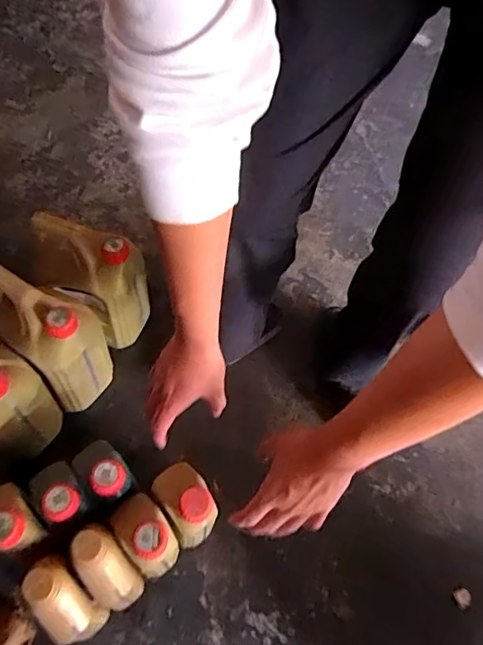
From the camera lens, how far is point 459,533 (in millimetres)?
888

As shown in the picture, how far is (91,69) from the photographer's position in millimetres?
1410

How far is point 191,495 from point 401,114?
125.2cm

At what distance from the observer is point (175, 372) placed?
55.7 cm

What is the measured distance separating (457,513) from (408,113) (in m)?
1.077

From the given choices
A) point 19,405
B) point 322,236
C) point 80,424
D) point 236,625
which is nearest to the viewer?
point 19,405

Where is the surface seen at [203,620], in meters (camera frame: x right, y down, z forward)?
(-0.062, 0.470, 0.780)

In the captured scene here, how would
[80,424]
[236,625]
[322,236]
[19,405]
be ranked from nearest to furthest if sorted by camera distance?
[19,405] < [236,625] < [80,424] < [322,236]

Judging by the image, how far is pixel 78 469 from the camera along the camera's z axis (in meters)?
0.693

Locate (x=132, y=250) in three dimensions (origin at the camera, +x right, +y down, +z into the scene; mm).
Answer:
(-185, -122, 826)

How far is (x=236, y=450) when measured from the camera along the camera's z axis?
97.4 cm

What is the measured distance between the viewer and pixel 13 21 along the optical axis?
1485 mm

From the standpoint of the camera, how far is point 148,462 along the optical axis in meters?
0.927

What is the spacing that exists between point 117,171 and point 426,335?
100.6 centimetres

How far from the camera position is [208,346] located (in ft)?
1.768

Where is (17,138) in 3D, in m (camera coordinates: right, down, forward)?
(-0.594, -0.488, 1.276)

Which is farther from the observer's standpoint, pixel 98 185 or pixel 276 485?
pixel 98 185

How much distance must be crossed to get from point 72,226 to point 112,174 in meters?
0.476

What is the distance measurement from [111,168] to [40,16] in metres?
0.715

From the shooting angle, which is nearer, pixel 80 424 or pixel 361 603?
pixel 361 603

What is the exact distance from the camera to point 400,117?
1426 mm

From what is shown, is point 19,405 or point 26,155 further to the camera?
point 26,155

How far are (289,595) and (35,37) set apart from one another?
1.610 metres
